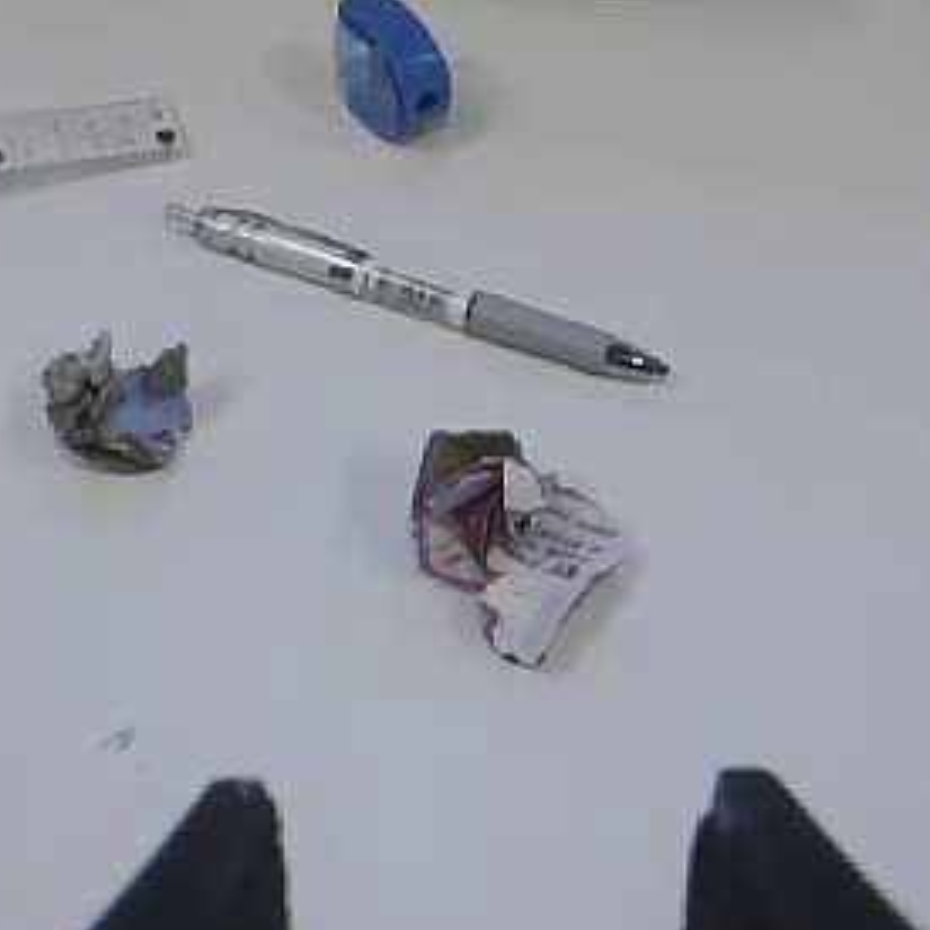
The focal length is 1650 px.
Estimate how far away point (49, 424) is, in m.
0.430
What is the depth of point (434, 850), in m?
0.358
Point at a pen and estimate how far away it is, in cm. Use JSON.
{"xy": [251, 235], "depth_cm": 46.2}
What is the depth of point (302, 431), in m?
0.430
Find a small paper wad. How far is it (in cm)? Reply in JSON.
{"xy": [505, 536], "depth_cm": 39.2}
